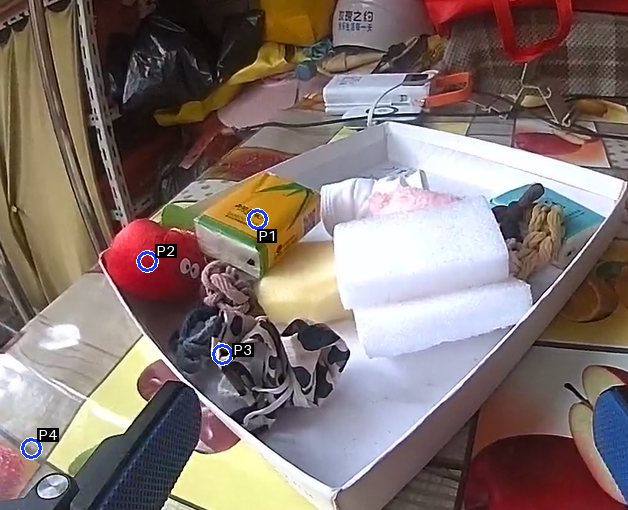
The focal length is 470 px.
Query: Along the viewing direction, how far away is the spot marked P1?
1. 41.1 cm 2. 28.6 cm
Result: 2.
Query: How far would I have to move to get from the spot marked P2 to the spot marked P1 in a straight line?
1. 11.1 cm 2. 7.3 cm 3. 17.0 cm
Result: 2.
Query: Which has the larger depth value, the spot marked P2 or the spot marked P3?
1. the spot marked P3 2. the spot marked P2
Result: 2.
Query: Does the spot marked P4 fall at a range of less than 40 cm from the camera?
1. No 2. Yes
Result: 2.
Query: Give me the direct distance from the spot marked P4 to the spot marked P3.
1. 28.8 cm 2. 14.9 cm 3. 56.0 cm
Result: 2.
